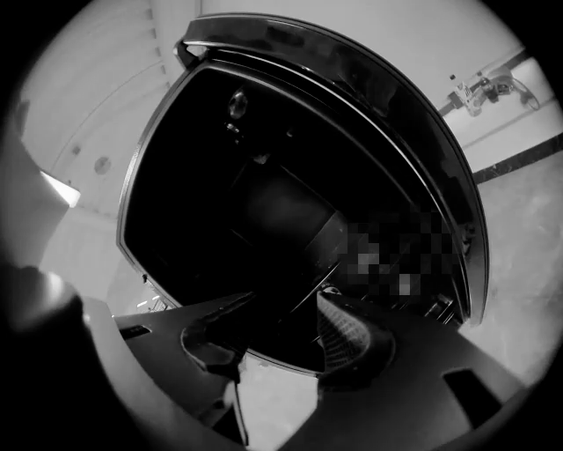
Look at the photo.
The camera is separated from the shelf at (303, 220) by 44.2 cm.
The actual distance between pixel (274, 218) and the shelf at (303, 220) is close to 10.1 cm.
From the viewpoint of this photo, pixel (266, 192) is 42.9 cm away.
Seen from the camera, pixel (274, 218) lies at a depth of 44.4 cm.
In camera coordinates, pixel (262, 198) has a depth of 43.3 cm.
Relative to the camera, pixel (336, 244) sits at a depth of 42.9 cm.
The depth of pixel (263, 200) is 43.4 cm.
